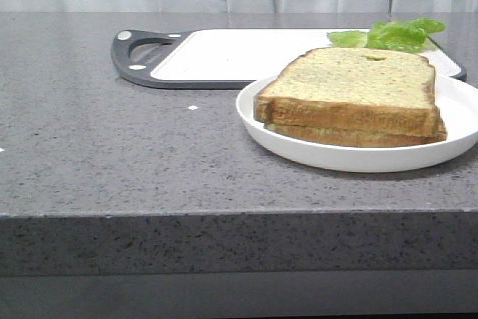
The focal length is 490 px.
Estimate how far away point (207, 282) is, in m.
0.30
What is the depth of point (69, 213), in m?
0.26
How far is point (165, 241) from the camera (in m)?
0.27
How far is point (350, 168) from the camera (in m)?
0.29
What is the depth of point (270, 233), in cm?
26.5
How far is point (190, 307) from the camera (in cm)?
30.8
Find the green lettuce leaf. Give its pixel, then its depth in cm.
(407, 33), 54.2 cm
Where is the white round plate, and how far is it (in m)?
(462, 107), 0.383 m
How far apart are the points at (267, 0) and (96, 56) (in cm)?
32.8
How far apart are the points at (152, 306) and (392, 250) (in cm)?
15.5
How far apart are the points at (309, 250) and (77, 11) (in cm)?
77.0
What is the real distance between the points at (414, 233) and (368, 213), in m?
0.03
